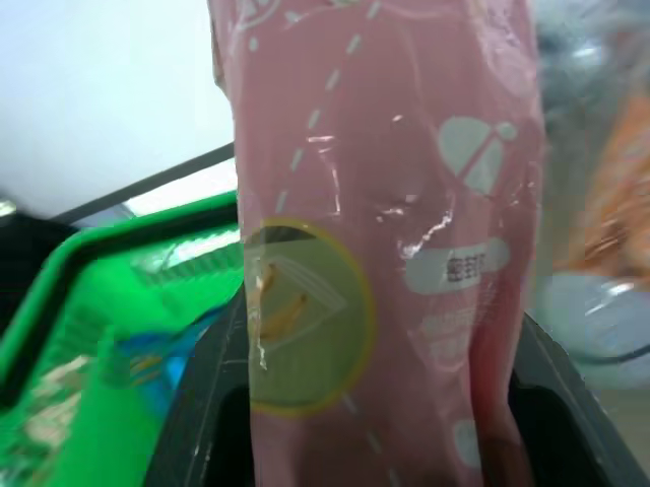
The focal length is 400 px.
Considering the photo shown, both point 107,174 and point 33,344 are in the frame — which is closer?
point 33,344

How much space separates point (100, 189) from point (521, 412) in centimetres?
91.1

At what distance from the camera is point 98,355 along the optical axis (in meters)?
0.363

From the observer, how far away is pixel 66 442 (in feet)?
1.039

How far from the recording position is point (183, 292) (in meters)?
0.378

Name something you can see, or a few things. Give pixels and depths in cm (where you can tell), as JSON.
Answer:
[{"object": "box", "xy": [386, 233]}, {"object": "basket", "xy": [92, 325], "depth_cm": 36.8}]

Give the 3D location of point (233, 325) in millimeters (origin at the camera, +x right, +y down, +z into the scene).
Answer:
(-16, 14, 72)

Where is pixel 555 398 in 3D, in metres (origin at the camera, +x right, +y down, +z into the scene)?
(0.035, 0.024, 0.061)

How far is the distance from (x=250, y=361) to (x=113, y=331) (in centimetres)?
37.9

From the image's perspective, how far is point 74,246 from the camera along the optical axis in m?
0.374

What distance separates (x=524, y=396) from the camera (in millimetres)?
63

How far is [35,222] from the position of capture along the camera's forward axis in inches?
31.24

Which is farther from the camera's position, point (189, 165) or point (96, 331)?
point (189, 165)

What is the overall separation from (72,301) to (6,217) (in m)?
0.581

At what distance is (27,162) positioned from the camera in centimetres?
78.1

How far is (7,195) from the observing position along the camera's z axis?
2.780ft

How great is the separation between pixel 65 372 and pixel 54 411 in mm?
31
